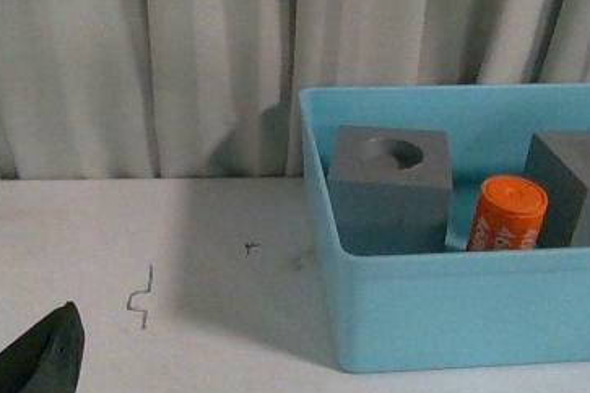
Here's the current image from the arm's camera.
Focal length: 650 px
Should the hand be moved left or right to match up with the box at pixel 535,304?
Right
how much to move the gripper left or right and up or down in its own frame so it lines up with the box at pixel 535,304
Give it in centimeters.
Right 15.1 centimeters, then down 19.6 centimeters
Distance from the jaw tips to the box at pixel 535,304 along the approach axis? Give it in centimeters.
22.5 centimeters
